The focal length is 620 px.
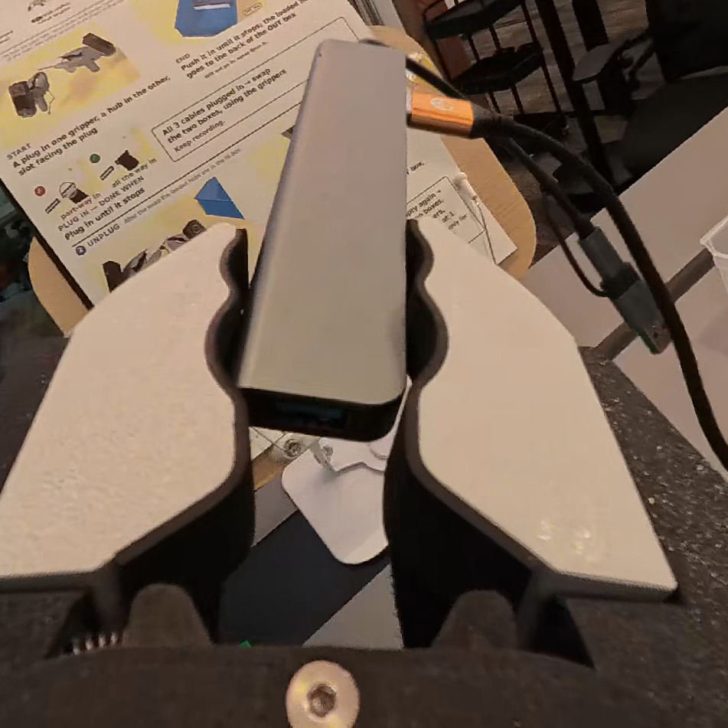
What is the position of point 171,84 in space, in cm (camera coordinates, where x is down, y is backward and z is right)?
(-19.9, -40.8, -13.8)

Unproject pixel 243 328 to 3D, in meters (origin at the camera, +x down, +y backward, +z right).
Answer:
(-0.007, -0.105, -0.021)

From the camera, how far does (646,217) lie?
27.38 inches

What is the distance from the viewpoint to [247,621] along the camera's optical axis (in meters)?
0.524

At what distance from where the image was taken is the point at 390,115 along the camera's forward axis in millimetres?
154

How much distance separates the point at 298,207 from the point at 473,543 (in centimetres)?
7.8

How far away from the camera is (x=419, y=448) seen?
7.8 cm

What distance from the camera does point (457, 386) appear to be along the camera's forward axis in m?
0.088

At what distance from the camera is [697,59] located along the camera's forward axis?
4.889 ft

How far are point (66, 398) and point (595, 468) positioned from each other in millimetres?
68

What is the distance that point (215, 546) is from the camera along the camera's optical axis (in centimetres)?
7.5

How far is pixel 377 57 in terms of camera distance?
17.2cm

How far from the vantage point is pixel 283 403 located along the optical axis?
0.100 metres

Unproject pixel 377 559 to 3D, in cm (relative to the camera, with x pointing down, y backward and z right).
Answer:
(14.9, -51.5, 0.8)
